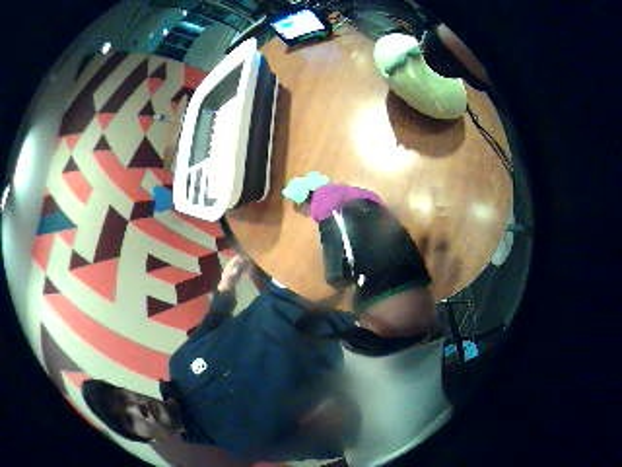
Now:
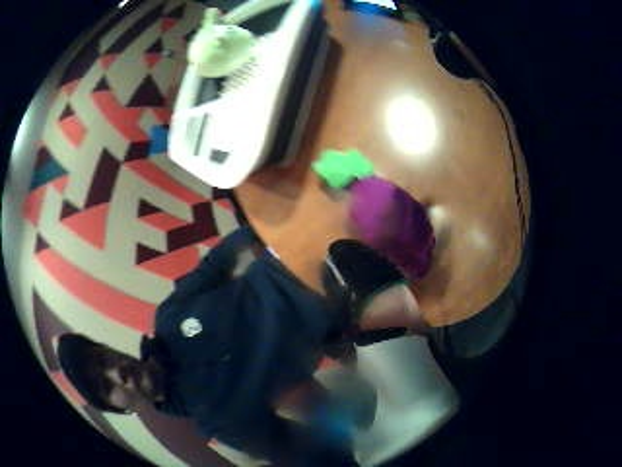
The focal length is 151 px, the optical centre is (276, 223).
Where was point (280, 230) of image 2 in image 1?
[272, 254]
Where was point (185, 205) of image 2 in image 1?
[192, 258]
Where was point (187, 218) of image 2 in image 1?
[194, 271]
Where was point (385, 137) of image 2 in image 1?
[332, 154]
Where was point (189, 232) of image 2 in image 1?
[197, 283]
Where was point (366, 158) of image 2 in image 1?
[324, 176]
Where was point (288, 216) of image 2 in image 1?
[276, 241]
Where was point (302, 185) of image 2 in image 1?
[282, 213]
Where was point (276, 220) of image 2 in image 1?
[267, 247]
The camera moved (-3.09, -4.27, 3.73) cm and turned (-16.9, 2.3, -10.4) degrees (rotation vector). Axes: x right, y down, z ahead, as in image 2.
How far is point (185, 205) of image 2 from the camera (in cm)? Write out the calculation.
Match in image 1: (192, 258)
Lens distortion: too large to triangulate
Depth by eye ~ 155.0 cm
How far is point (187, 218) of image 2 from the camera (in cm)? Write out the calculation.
Match in image 1: (194, 271)
Lens distortion: too large to triangulate
Depth by eye ~ 146.1 cm
